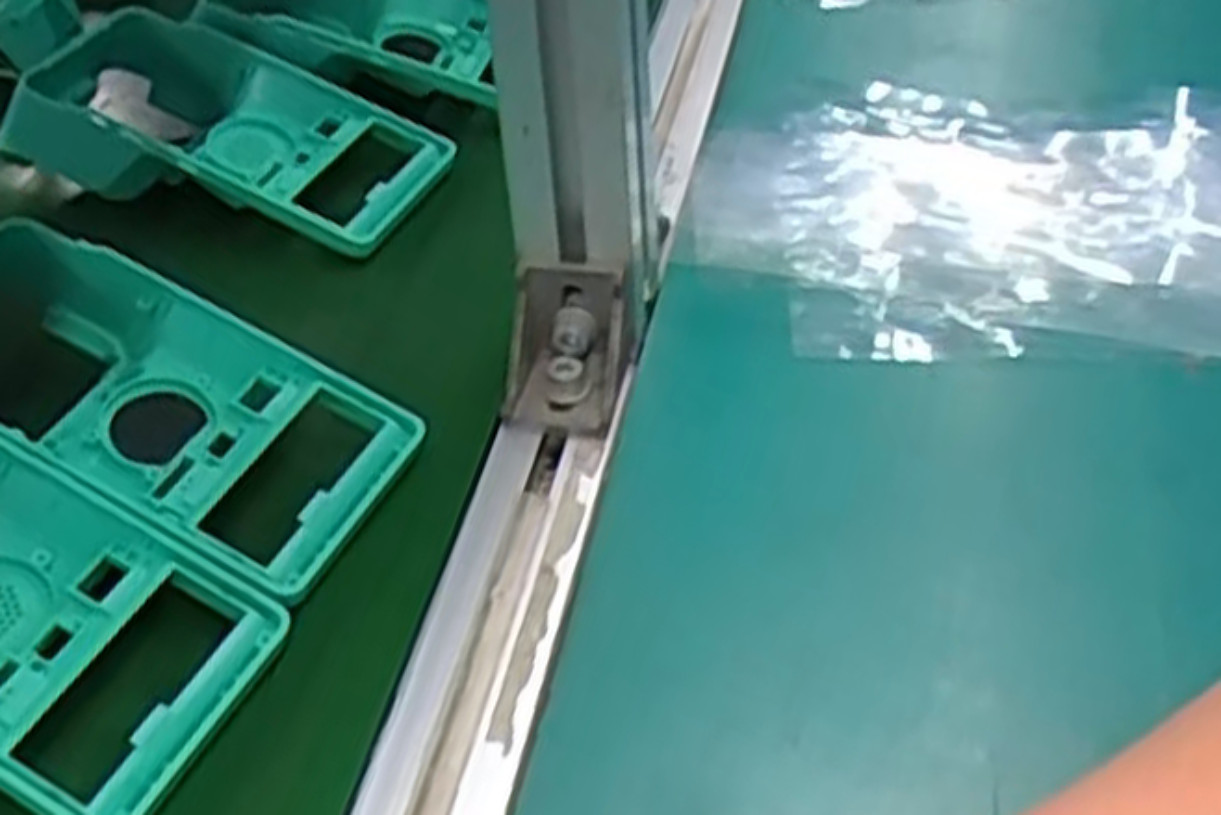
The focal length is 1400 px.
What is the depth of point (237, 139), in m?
0.572
